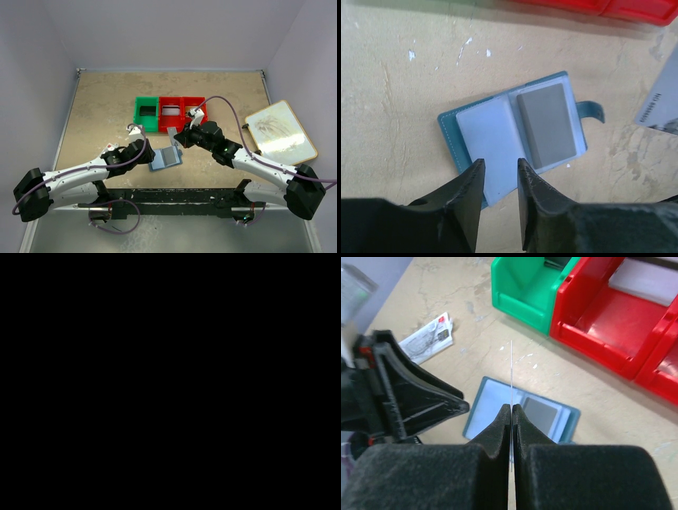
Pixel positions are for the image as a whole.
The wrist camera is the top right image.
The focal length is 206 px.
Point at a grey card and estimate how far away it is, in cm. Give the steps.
Pixel: (546, 125)
Opposite edges: (538, 89), (556, 162)
Apparent size = √((556 - 538)² + (162 - 89)²) = 75 px
Physical size ≈ 8.5 cm
Depth = focal length × physical size / apparent size = 206 × 8.5 / 75 = 23.3 cm
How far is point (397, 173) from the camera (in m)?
0.182
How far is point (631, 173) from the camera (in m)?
0.312
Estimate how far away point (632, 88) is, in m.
0.297
